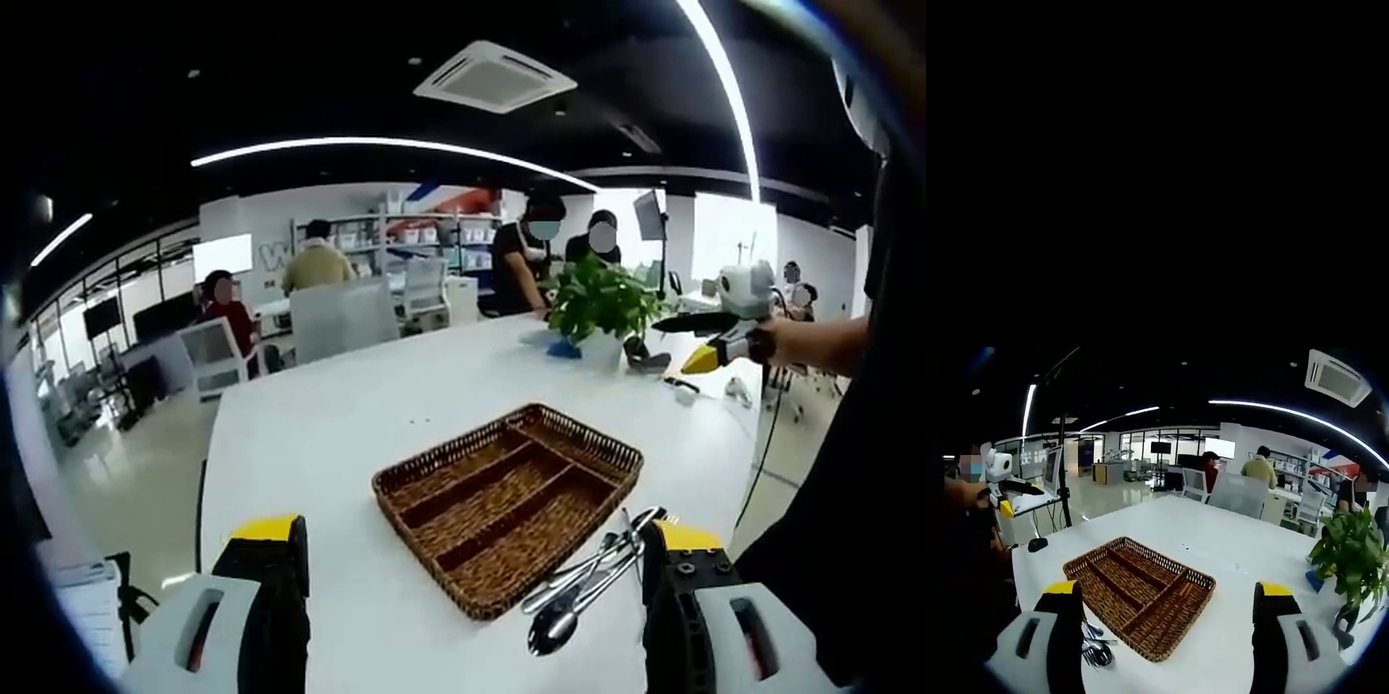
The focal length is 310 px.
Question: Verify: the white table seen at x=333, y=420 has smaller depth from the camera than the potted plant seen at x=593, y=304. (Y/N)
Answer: Y

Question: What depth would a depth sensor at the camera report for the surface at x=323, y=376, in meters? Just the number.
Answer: 0.864

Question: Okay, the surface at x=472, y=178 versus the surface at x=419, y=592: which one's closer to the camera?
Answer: surface at x=419, y=592

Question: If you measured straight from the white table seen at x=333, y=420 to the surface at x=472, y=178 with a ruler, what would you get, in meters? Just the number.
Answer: 5.622

